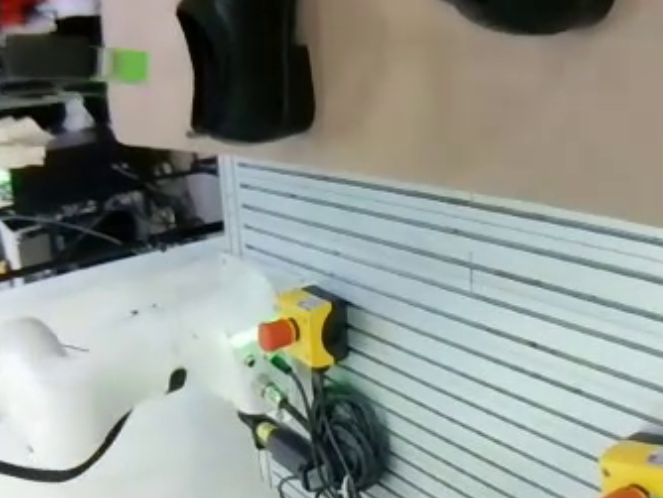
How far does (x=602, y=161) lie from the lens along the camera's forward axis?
0.382 meters

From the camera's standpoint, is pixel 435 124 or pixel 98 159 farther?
pixel 98 159

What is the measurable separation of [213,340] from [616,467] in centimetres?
57.1

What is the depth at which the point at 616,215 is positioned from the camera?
382 mm

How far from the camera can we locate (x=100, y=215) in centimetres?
356.5

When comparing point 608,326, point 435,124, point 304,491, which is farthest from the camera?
point 304,491

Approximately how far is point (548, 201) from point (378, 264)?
15.72 inches

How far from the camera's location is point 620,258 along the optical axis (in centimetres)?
53.7

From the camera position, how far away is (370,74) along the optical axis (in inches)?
20.97

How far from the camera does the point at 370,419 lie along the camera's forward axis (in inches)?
34.48

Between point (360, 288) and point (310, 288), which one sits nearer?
point (360, 288)

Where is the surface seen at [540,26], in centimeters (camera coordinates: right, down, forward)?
(10.1, -11.3, 33.9)

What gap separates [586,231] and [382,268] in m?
0.289

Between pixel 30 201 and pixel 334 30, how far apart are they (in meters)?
2.602

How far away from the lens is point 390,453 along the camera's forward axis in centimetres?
87.2

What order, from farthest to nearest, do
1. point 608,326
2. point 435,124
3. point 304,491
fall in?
point 304,491 > point 608,326 > point 435,124

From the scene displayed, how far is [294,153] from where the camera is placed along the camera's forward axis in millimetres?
641

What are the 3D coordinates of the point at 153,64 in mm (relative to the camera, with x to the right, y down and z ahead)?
(-225, -231, 867)

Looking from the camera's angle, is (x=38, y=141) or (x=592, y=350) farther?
(x=38, y=141)

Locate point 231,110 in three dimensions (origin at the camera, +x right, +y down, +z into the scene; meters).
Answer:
(-0.079, -0.108, 0.552)

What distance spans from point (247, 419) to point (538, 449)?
1.969 feet

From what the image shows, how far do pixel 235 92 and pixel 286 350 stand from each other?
16.68 inches

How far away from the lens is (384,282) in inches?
31.77
